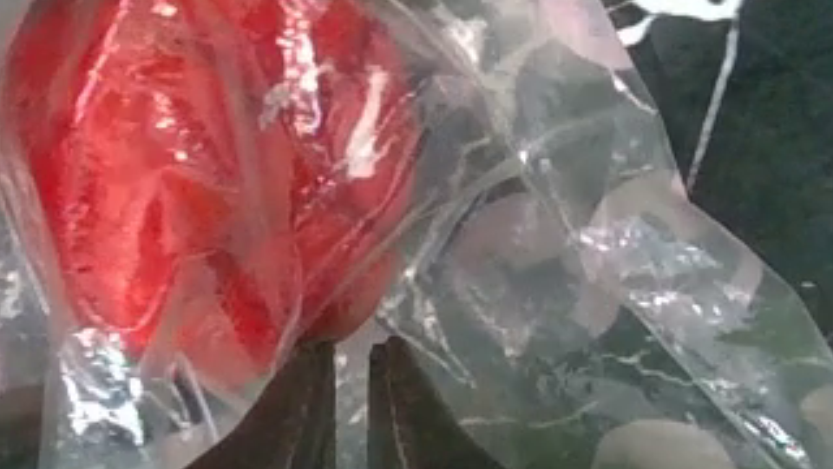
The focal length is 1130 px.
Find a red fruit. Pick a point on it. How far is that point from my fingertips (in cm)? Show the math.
Where the fingertips would meet: pixel (346, 357), depth ~ 14.9 cm
Red fruit: pixel (201, 102), depth ~ 13.9 cm
Forward = object depth - fingertip depth = 13.9 - 14.9 = -1.0 cm
Right of the fingertips ~ -1.8 cm
Down from the fingertips ~ -3.2 cm
Straight-line distance = sqrt(forward**2 + right**2 + down**2) = sqrt((-1.0)**2 + (-1.8)**2 + (-3.2)**2) = 3.8 cm
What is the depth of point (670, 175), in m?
0.16
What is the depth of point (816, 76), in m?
0.15
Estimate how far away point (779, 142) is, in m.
0.15
